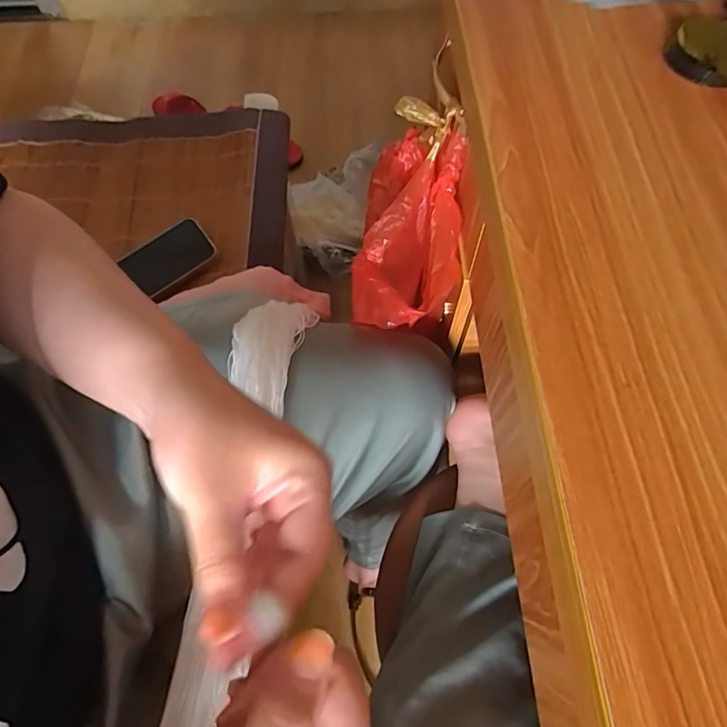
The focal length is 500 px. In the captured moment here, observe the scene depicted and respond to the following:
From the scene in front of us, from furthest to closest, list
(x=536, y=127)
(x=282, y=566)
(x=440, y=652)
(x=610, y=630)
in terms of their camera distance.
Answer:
(x=440, y=652)
(x=536, y=127)
(x=282, y=566)
(x=610, y=630)

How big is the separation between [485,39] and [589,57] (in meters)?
0.054

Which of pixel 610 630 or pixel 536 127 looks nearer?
pixel 610 630

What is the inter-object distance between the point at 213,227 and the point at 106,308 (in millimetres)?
397

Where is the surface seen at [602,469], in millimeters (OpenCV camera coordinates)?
(77, 34, 163)

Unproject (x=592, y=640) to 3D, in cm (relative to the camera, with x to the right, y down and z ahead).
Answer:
(6.5, 7.9, 14.4)

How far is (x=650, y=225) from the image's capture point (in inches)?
8.08

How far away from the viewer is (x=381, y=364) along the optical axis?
426 mm

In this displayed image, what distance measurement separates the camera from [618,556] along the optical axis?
0.498ft

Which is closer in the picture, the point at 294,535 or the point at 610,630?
the point at 610,630

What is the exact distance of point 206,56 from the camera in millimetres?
1641

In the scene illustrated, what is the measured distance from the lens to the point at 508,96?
0.803 ft

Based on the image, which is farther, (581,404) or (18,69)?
(18,69)

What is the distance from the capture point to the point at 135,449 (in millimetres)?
352

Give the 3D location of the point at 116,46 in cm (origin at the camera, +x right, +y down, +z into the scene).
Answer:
(-77.7, -99.7, 159.0)

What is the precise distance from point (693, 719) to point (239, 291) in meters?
0.481

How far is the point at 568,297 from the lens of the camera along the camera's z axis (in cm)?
19.3

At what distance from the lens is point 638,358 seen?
18.0 cm

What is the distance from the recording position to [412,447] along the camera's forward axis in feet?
1.436

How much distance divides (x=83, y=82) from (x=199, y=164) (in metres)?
1.344

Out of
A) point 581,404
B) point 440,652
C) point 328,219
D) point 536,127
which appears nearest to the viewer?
point 581,404

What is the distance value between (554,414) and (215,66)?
73.34 inches

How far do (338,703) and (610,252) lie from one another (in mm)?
198
